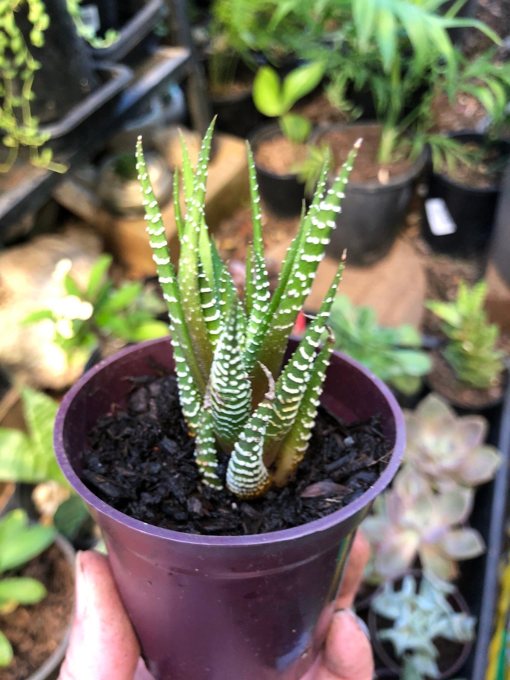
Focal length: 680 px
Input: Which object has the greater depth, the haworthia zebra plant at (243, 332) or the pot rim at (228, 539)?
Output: haworthia zebra plant
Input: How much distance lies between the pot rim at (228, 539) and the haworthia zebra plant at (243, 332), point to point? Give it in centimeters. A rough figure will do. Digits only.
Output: 6
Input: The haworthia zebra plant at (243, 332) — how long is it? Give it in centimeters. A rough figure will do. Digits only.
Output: 10
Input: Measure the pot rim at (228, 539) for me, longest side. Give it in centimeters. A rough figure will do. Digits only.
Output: 8
